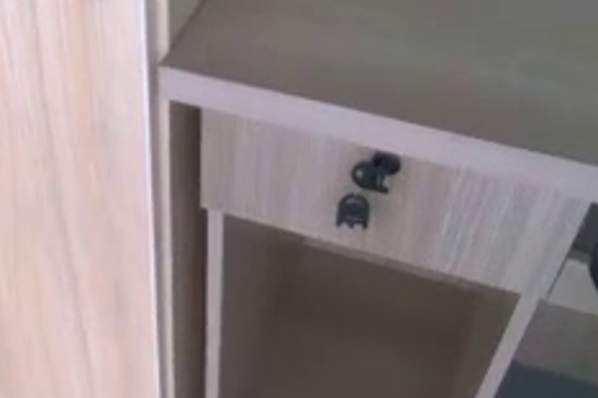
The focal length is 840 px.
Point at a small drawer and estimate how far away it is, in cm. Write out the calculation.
Pixel: (460, 224)
Edge pixels: (203, 164), (568, 248)
Apparent size = √((568 − 203)² + (248 − 164)²) = 375 px
Actual size ≈ 28.3 cm
Distance = focal length × actual size / apparent size = 840 × 28.3 / 375 = 63.4 cm
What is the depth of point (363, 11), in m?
0.66
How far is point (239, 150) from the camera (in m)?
0.65
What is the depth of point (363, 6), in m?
0.66
